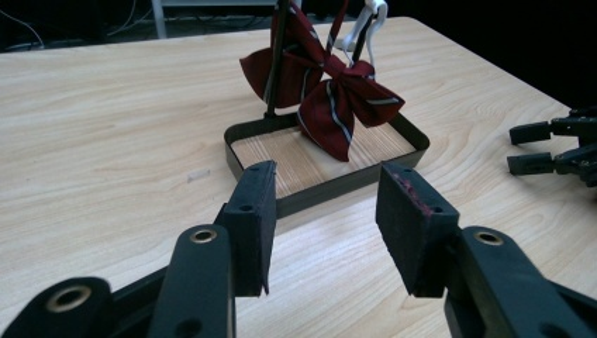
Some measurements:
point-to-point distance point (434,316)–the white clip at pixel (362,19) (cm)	23.4
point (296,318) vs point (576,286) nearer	point (296,318)
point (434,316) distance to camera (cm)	22.5
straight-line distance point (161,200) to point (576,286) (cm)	36.3
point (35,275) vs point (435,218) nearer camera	point (435,218)
